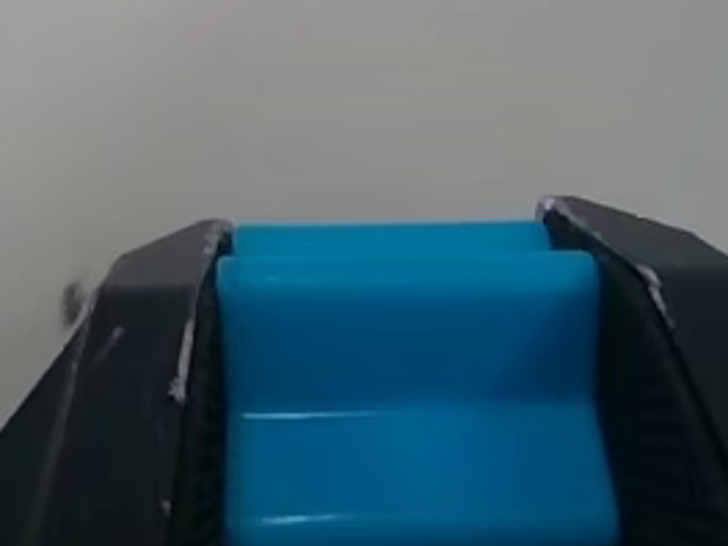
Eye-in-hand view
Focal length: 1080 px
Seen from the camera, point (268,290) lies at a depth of 80 millimeters.
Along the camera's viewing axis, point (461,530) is 77 millimeters out.
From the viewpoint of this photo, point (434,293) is 81 millimeters away.
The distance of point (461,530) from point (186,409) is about 22 millimeters.
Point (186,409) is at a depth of 67 millimeters.
